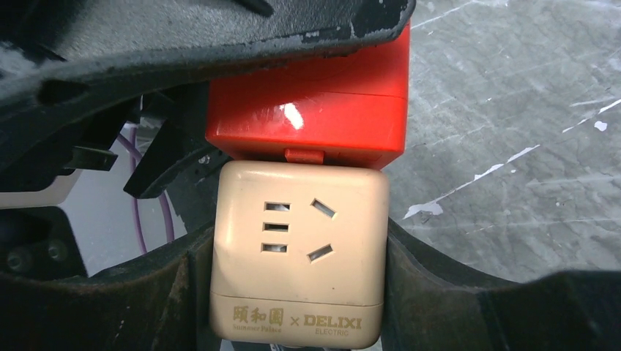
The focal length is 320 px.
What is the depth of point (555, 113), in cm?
23.0
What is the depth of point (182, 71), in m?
0.072
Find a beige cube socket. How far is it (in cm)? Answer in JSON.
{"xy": [302, 212], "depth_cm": 9.9}
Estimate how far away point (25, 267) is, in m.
0.122
